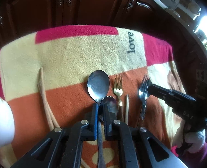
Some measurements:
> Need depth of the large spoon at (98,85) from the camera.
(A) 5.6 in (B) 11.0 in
A
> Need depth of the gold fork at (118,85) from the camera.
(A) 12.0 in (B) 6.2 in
B
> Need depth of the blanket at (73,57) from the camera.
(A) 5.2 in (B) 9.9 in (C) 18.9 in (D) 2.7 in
A
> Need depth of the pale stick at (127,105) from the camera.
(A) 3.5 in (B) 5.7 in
B
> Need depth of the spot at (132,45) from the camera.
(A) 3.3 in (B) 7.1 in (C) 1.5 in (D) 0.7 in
B
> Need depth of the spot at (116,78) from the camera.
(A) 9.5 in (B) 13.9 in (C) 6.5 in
C
